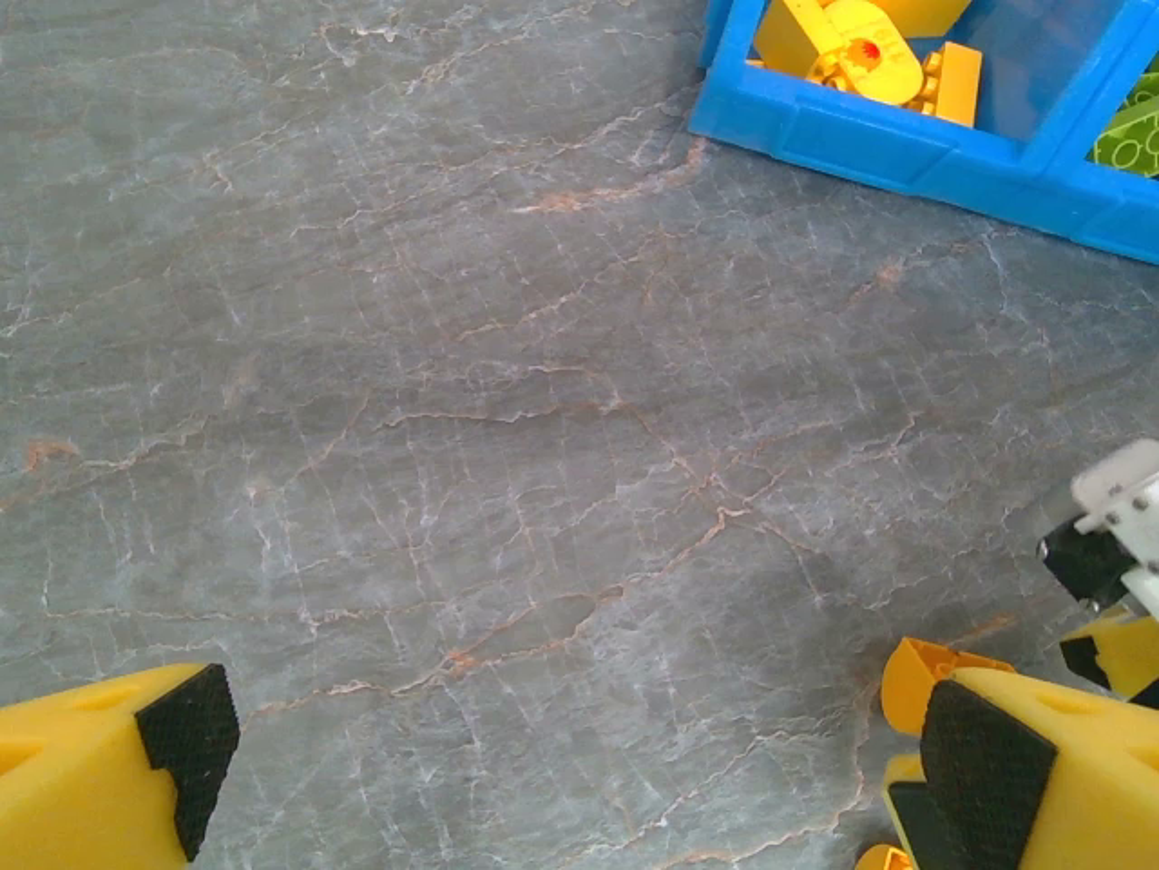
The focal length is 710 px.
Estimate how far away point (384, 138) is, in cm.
33.4
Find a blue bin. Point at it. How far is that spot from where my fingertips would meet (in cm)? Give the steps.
Where the fingertips would meet: pixel (579, 700), depth ≈ 9.4 cm
Blue bin: pixel (1063, 62), depth ≈ 29.3 cm
Ahead = object depth - fingertip depth = 29.3 - 9.4 = 19.9 cm
Right of the fingertips ≈ 20.3 cm
Down from the fingertips ≈ -19.0 cm
Distance = sqrt(ahead^2 + right^2 + down^2) = sqrt(19.9^2 + 20.3^2 + (-19.0)^2) = 34.2 cm
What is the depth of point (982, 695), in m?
0.08
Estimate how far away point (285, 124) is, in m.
0.33
